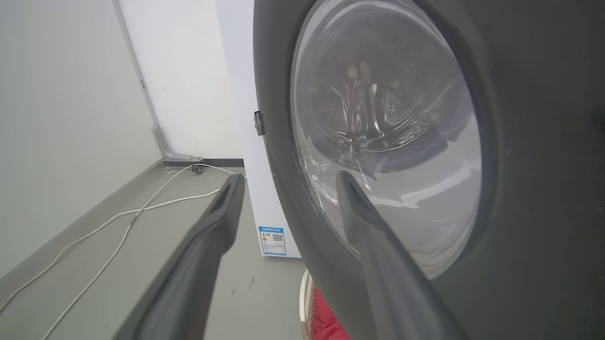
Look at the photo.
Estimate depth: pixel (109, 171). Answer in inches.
37 in

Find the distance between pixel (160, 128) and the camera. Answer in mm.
1204 mm

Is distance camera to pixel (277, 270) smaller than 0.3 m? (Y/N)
N

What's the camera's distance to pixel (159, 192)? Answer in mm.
1097 mm

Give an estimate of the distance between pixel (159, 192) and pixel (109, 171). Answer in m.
0.22 m

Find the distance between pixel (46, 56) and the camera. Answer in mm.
705 mm

